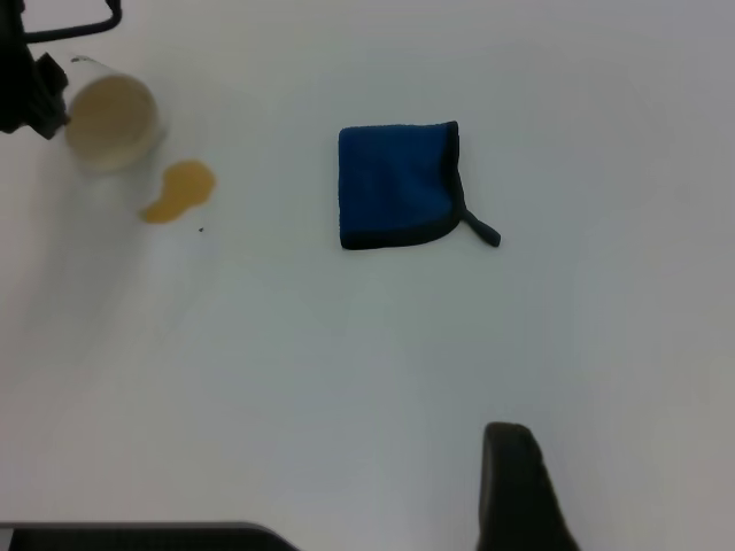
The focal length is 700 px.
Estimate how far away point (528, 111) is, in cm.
64.3
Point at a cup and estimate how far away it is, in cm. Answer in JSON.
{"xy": [110, 115], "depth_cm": 63.2}
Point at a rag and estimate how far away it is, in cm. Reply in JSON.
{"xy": [396, 185], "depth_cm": 59.6}
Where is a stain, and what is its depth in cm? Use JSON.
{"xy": [182, 189], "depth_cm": 62.0}
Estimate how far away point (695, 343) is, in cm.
51.4
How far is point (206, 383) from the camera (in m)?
0.521
